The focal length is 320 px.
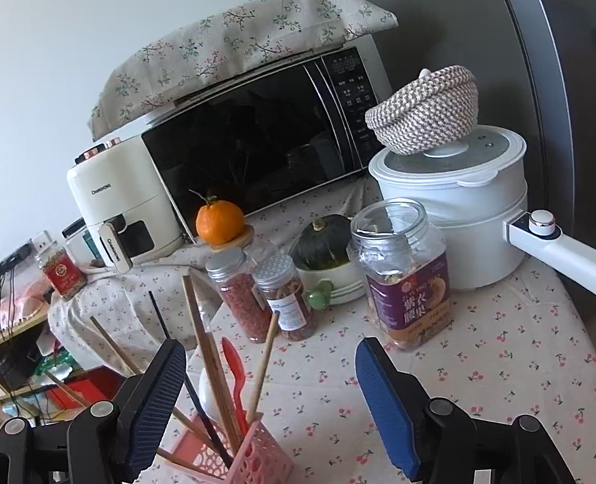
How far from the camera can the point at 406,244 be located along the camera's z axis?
1.048ft

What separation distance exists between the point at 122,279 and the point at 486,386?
0.733 meters

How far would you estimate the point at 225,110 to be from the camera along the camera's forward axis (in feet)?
1.796

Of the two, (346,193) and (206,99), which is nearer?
(206,99)

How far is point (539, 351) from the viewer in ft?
0.925

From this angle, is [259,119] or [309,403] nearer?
[309,403]

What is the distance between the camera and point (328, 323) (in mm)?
469

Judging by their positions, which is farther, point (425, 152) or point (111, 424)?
point (425, 152)

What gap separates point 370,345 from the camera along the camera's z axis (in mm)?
106

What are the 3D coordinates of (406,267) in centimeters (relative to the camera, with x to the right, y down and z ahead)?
(11.3, 2.6, 32.4)

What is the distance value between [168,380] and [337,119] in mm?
572

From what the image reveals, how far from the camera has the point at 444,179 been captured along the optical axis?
13.10 inches

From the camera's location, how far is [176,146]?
0.556m

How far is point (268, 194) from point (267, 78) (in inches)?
8.90

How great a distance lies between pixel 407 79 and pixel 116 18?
2.748 ft

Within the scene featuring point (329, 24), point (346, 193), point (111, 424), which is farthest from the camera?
point (346, 193)

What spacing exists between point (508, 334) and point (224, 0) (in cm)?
98.9

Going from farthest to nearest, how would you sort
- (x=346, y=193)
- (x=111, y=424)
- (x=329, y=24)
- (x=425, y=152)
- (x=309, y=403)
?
(x=346, y=193), (x=329, y=24), (x=425, y=152), (x=309, y=403), (x=111, y=424)

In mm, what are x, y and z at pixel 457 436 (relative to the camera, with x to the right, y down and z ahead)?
(40, 47, 62)

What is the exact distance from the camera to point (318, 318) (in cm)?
48.6

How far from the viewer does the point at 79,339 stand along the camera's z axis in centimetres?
66.2

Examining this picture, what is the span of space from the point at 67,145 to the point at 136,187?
1.402 feet

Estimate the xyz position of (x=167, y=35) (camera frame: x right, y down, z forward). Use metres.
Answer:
(-0.226, -0.379, 0.465)
